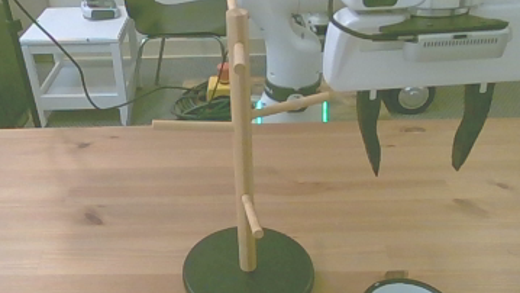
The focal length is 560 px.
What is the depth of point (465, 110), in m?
0.56
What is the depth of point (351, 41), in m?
0.52
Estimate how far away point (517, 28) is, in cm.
51.4
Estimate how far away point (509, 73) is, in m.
0.53
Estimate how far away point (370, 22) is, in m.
0.50
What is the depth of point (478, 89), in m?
0.55
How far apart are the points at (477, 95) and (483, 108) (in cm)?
1.6
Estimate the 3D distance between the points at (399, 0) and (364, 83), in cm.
8.4
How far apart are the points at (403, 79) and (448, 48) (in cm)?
4.7
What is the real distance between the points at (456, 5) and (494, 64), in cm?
8.7
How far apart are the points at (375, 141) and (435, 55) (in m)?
0.10
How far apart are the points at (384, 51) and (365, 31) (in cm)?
2.7
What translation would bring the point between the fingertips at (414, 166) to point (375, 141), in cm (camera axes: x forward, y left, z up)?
-2.5, 4.9, 2.5
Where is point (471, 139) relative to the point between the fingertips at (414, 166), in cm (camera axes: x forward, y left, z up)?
-2.6, -4.8, 2.7
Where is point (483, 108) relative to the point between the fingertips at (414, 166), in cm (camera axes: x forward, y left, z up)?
-4.2, -5.2, 5.7
